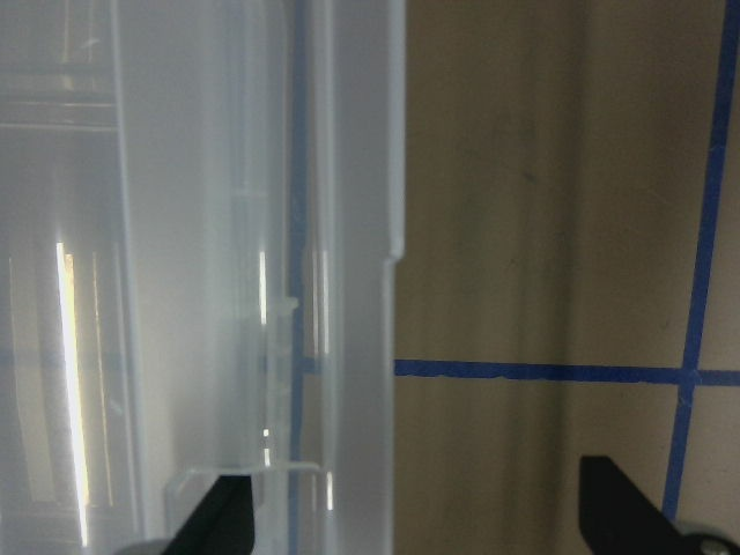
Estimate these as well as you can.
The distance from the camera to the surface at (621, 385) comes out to 32.7 centimeters.
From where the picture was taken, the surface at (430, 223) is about 30.8 centimeters away.
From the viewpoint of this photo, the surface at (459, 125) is 30.1 centimeters away.
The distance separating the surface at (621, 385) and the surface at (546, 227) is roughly 10.9 centimeters.
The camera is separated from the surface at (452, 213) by 30.8 centimeters.
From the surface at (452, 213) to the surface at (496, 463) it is 15.6 centimeters.
